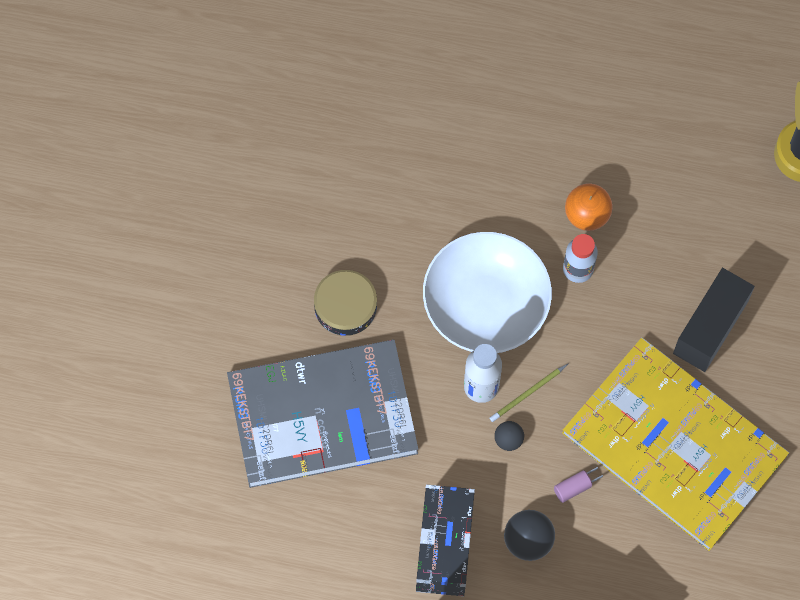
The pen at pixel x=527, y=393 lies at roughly 3.35 m from the camera.
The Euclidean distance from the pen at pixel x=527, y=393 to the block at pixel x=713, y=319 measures 0.27 m.
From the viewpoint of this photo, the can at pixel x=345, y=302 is 3.36 m away.
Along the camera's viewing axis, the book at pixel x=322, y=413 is 3.32 m out.
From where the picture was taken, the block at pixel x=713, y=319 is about 3.32 m away.
